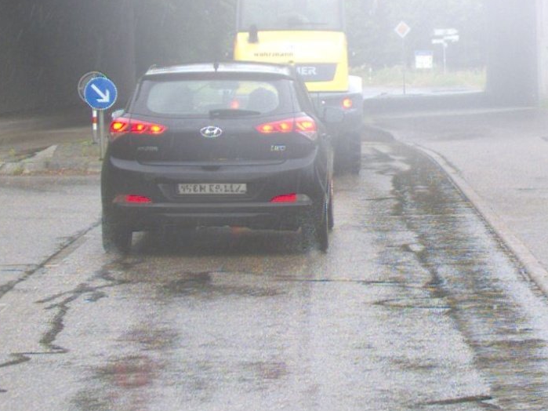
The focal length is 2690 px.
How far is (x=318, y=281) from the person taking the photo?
17.9 meters

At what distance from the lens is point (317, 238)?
64.7 ft

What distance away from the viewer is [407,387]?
1241 cm

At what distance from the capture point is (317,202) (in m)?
19.4

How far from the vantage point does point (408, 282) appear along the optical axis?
17.9 metres
